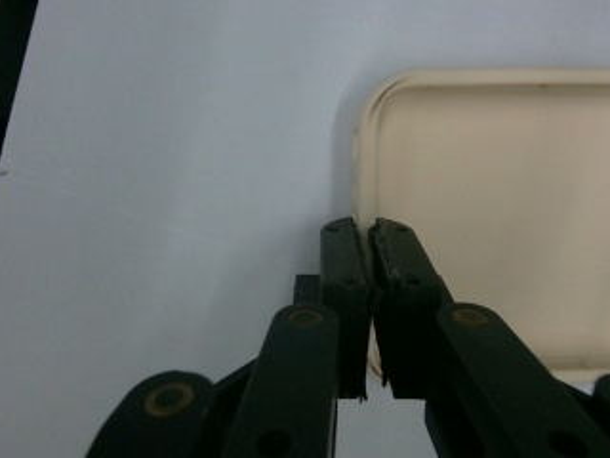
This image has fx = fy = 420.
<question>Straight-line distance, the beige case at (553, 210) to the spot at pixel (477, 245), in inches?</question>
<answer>0.8</answer>
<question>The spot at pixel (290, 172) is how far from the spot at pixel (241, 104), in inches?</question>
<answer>0.8</answer>
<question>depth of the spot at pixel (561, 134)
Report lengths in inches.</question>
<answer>3.6</answer>
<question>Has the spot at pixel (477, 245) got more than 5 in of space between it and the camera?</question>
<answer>no</answer>
